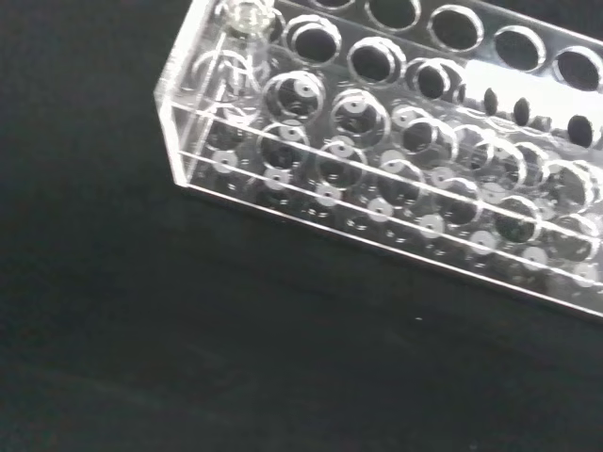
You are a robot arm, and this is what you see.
[INFO] the test tube at (243, 19) depth from viewpoint (m): 0.20
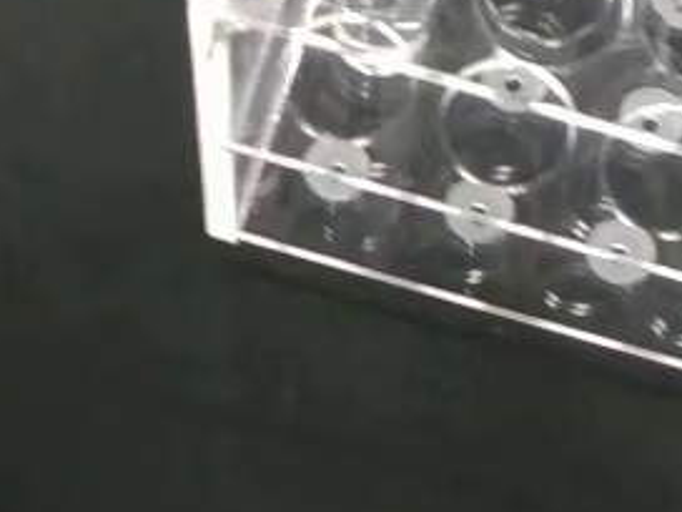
[INFO] the spot at (31, 304) depth from viewpoint (m): 0.24
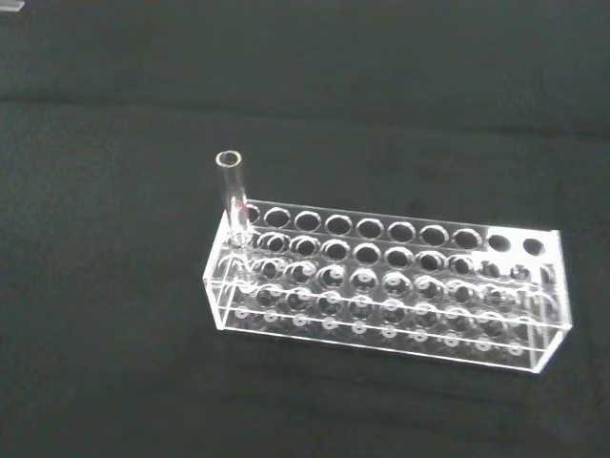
[INFO] the spot at (5, 342) depth from viewpoint (m): 0.46
